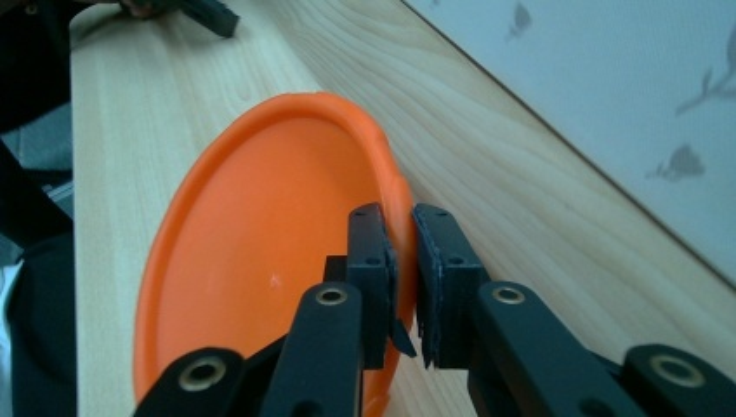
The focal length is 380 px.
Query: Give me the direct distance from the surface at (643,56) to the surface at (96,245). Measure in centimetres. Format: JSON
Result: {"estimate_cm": 27.3}
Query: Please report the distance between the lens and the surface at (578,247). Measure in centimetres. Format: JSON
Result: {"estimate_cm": 16.2}
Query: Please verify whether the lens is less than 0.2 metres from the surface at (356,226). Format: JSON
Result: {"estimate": true}
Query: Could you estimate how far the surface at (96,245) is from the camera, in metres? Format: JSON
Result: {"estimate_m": 0.213}
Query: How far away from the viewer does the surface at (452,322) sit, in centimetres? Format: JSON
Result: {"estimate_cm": 7.6}
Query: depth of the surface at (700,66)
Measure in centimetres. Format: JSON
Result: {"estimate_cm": 11.6}
